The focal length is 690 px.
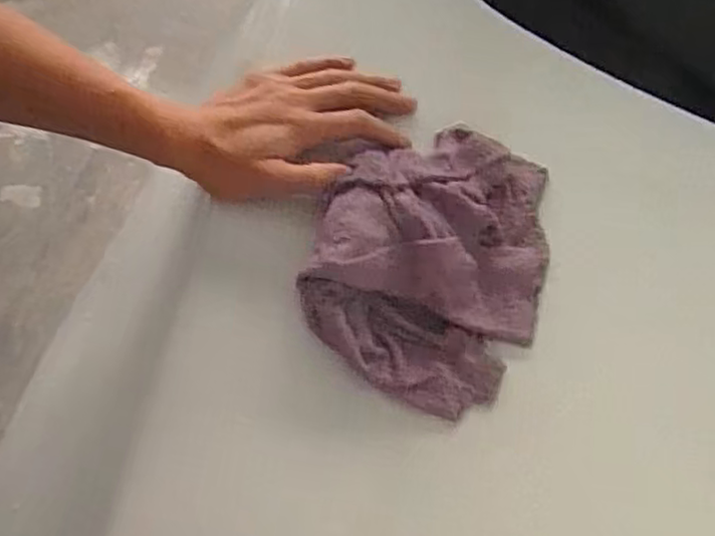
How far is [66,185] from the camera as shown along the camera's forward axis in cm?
155.8

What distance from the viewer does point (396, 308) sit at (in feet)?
1.457

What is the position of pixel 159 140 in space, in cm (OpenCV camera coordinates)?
(-12.5, -8.1, 44.2)

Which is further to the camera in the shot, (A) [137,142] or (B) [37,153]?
(B) [37,153]

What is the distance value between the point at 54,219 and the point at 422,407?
1332 mm

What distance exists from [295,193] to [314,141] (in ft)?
0.139

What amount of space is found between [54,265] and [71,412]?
0.902 m

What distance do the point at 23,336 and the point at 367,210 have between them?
4.129 ft

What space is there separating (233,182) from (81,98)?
0.102 metres

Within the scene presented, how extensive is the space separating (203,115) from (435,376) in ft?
0.760

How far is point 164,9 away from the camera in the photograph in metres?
1.819

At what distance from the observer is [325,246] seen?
0.432m

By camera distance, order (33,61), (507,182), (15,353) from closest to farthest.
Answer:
(33,61)
(507,182)
(15,353)

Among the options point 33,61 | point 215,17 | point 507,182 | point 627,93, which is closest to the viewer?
point 33,61

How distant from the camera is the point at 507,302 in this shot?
446 millimetres

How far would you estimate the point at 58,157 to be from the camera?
61.27 inches

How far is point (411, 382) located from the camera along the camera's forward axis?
428mm

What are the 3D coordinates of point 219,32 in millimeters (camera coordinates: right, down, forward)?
(-348, -596, 1770)

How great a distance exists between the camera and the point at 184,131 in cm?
44.9

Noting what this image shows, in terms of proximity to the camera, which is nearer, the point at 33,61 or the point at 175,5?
the point at 33,61

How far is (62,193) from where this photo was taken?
1.554m

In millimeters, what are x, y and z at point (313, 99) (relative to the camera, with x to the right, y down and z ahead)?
(-30, -115, 476)
